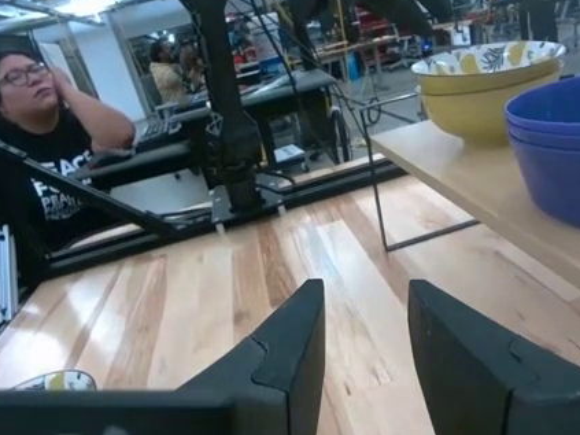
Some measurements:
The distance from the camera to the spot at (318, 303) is 9 cm.
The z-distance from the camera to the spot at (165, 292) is 62 cm.
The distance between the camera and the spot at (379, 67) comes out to 410 cm.
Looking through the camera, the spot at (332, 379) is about 38 cm away.
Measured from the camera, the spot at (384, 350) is 40 cm away.
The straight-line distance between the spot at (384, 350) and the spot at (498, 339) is 34 cm.
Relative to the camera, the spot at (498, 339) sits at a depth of 7 cm.
